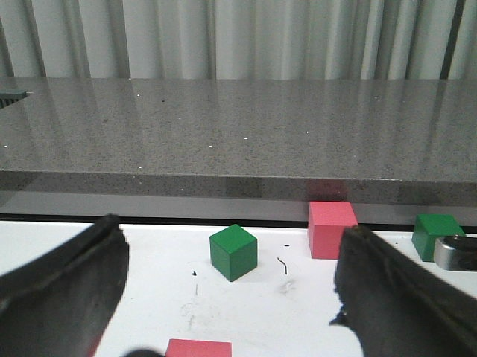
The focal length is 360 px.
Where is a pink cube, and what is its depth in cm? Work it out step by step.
Location: (329, 217)
Opposite edges: (332, 201), (332, 258)
Apparent size = 258 - 201 = 57 px
True size ~ 8.1 cm
Distance from the camera = focal length * true size / apparent size = 360 * 8.1 / 57 = 51.2 cm
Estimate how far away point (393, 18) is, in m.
1.058
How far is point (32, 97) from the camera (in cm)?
97.7
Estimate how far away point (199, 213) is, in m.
0.602
